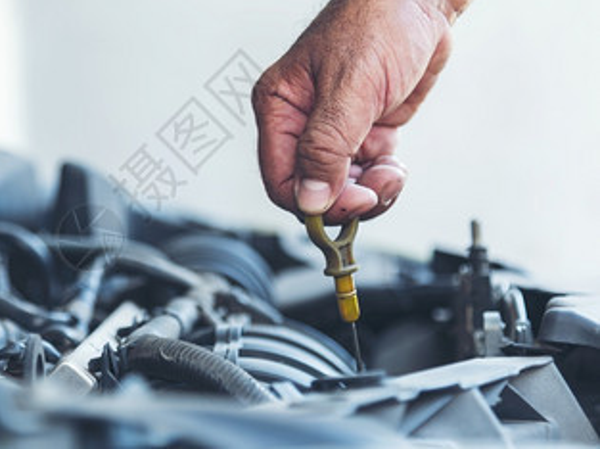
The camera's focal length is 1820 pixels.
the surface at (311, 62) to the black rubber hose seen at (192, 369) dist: 0.34 m
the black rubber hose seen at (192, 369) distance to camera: 1.23 m
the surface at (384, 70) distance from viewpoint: 1.46 m
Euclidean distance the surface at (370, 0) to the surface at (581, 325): 0.32 m
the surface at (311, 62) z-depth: 1.47 m
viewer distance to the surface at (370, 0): 1.47 m
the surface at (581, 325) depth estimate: 1.31 m
